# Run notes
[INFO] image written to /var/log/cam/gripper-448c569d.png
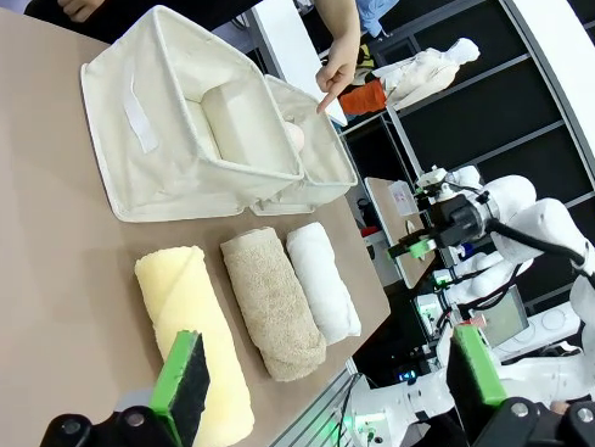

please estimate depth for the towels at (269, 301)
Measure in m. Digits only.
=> 0.57
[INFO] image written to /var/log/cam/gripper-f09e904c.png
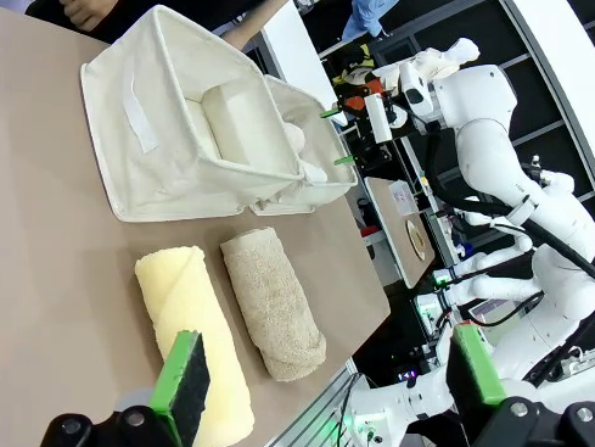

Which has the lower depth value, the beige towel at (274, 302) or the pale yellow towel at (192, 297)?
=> pale yellow towel
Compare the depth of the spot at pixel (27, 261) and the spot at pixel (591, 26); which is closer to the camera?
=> spot at pixel (27, 261)
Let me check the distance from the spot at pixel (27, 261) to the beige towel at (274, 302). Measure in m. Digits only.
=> 0.32
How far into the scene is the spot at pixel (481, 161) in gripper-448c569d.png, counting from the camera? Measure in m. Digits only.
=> 4.01
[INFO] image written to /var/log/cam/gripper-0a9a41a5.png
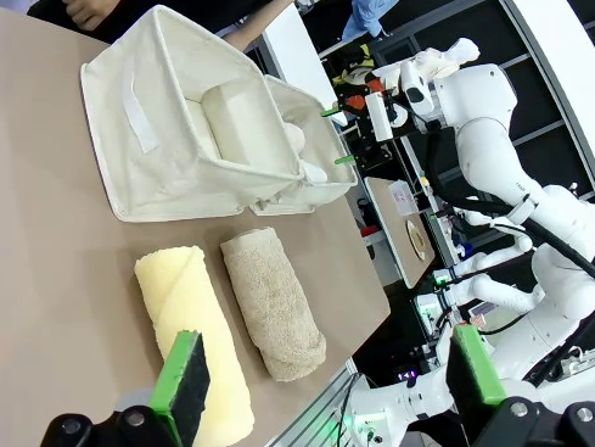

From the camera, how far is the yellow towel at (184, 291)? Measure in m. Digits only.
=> 0.43
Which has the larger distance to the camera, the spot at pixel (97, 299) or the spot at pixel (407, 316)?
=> spot at pixel (407, 316)
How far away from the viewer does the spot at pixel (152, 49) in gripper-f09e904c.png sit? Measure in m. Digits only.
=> 0.45
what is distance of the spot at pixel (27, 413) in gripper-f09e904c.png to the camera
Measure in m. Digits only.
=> 0.28
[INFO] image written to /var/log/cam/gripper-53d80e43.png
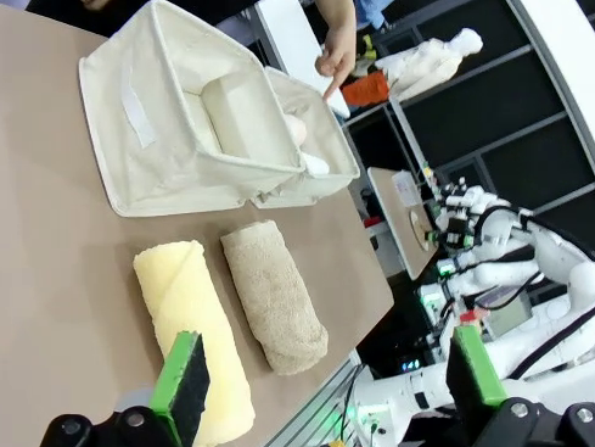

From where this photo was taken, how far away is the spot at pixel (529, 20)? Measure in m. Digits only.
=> 3.39
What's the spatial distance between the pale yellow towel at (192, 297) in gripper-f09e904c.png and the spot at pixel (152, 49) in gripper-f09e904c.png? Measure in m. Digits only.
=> 0.27
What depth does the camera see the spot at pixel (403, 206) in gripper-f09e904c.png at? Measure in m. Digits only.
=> 2.68
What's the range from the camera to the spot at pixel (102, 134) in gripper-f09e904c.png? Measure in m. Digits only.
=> 0.47
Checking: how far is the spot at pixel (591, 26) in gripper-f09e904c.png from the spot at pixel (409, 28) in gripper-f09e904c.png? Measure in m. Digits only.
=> 1.81
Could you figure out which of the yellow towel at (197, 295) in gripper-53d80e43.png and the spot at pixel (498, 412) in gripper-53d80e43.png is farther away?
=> yellow towel at (197, 295) in gripper-53d80e43.png
